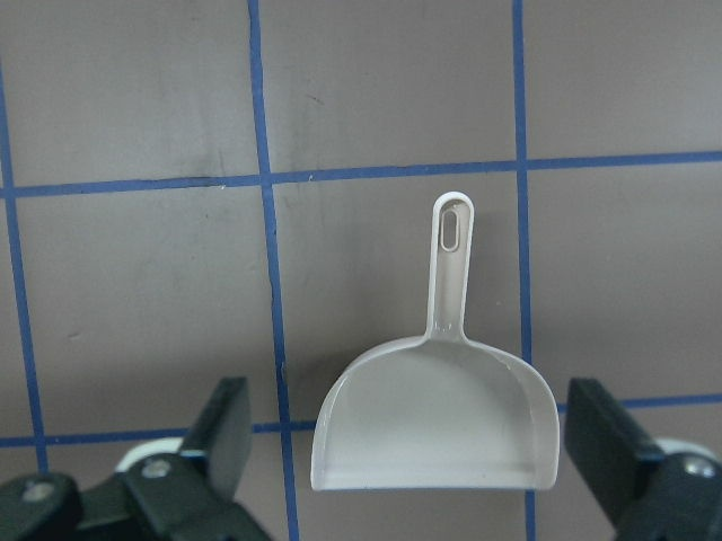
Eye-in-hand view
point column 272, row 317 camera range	48.7 cm
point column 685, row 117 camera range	48.3 cm
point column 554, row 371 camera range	49.5 cm
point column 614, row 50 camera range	47.8 cm
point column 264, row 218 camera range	48.0 cm
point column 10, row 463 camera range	49.1 cm
